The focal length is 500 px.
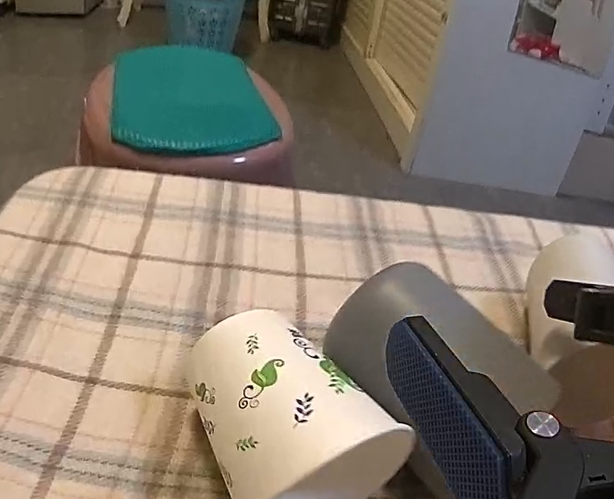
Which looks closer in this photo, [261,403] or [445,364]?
[445,364]

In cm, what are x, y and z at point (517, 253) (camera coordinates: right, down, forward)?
(16.8, 0.8, 36.8)

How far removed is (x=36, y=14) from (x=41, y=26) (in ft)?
0.74

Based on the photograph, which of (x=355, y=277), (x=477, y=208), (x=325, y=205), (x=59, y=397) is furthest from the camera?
(x=477, y=208)

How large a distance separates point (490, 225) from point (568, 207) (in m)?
1.43

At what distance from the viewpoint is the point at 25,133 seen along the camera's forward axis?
1232mm

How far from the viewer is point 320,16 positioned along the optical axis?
219.3cm

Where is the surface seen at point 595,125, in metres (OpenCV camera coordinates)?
(1.012, -0.365, 1.453)

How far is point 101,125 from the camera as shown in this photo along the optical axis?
1.562 feet

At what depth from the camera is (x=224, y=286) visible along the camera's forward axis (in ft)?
0.93

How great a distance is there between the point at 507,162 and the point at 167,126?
4.217 ft

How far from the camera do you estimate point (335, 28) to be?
235.3 cm

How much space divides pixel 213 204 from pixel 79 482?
0.694 ft

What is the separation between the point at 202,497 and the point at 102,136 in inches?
15.60

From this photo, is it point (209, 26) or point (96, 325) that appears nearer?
point (96, 325)

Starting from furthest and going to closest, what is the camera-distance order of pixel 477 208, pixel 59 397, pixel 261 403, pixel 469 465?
pixel 477 208
pixel 59 397
pixel 261 403
pixel 469 465

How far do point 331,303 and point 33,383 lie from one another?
16.8cm

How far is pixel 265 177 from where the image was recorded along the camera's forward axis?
0.51 meters

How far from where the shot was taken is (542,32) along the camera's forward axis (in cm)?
122.8

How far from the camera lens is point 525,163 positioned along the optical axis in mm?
1501

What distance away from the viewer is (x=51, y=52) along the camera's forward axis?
5.635 feet

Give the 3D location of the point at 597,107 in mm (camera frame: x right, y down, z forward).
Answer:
(1003, -412, 1408)
